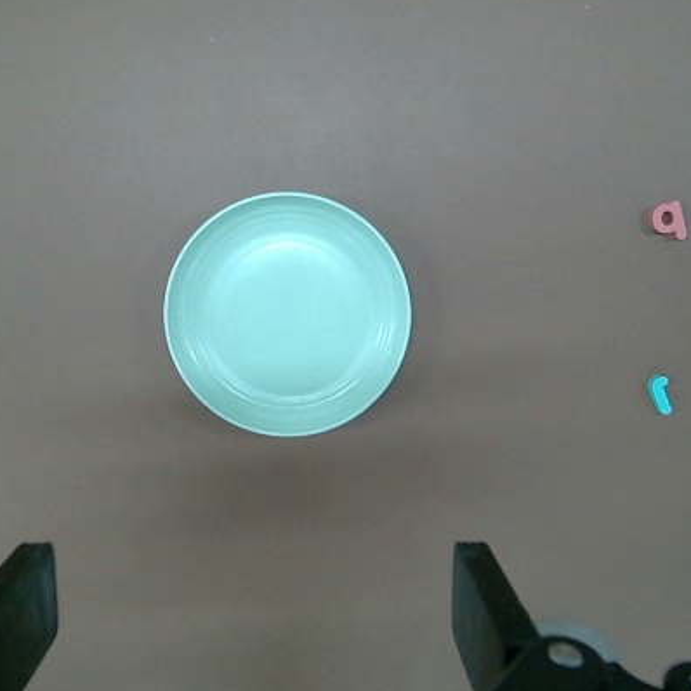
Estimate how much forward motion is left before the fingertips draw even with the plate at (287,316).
about 39.5 centimeters

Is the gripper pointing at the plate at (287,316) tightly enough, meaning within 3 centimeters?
yep

